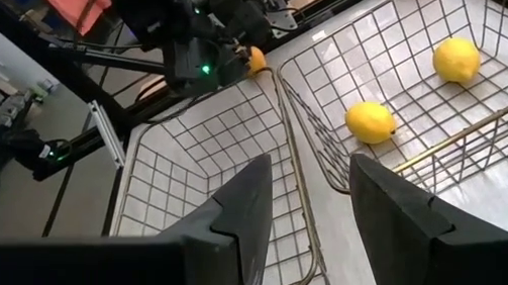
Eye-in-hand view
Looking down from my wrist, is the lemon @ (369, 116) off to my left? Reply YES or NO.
NO

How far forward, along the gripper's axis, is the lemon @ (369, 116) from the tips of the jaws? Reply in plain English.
Along where the gripper points, the separation between its tips and the lemon @ (369, 116) is 0.283 metres.

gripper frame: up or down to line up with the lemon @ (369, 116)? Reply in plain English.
For pointing at the lemon @ (369, 116), the required vertical shift in the gripper's frame is down.

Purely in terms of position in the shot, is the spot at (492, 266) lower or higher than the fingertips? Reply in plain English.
The spot at (492, 266) is lower in the shot.

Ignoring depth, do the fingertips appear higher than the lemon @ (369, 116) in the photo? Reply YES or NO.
NO.

